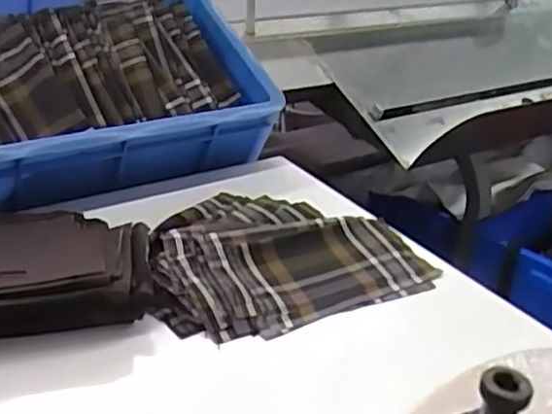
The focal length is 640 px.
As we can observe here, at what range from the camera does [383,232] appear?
2.100 feet

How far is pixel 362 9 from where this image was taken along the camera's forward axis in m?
1.361

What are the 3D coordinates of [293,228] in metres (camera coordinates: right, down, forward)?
(0.017, 0.020, 0.603)

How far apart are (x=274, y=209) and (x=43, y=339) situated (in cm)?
25.9

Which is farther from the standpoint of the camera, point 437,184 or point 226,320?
point 437,184

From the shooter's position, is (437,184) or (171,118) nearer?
(171,118)

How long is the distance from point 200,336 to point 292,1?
895 mm

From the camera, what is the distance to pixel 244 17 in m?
1.289

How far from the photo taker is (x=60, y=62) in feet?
2.393

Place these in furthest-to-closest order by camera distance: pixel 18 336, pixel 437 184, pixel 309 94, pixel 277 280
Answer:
pixel 437 184
pixel 309 94
pixel 277 280
pixel 18 336

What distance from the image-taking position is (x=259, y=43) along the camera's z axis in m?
1.257

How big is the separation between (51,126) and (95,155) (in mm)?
64

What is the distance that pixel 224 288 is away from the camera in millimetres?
527

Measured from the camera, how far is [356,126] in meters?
1.162

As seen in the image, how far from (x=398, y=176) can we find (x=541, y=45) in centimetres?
42.8

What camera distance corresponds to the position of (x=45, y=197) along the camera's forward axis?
660mm

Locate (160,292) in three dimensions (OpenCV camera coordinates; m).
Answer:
(-0.094, 0.069, 0.522)

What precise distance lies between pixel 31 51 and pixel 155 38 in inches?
6.68

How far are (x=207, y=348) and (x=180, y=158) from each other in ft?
0.942

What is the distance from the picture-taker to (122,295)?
47.6cm

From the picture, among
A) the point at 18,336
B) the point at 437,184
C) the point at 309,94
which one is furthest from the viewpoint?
the point at 437,184

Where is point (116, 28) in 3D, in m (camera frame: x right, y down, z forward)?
(-0.194, -0.217, 0.775)
